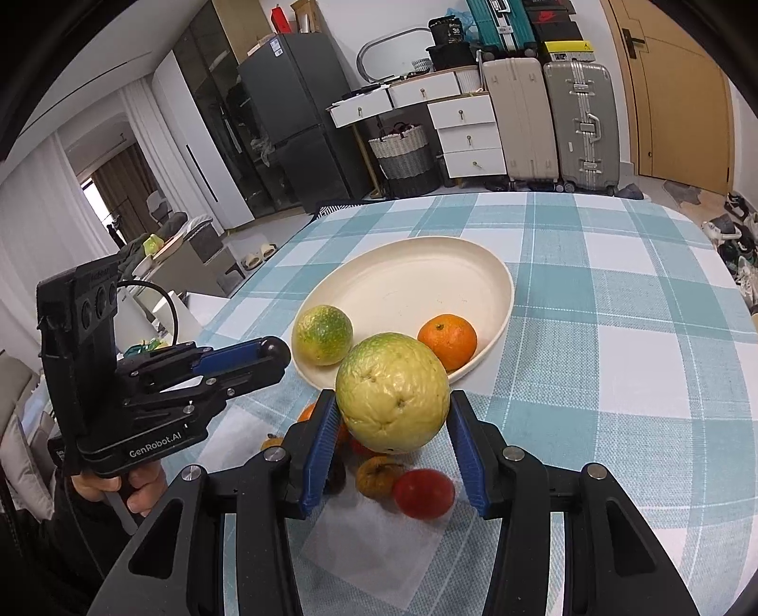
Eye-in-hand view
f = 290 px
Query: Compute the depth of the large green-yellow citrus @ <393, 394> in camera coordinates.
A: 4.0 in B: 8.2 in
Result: A
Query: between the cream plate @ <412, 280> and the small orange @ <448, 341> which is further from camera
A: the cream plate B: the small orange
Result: A
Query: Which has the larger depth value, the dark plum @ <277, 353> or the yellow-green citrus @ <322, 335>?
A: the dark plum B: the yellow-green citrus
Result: B
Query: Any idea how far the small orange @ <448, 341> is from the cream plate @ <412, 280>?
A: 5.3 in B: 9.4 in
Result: A
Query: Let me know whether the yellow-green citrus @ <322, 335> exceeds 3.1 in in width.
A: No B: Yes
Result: A
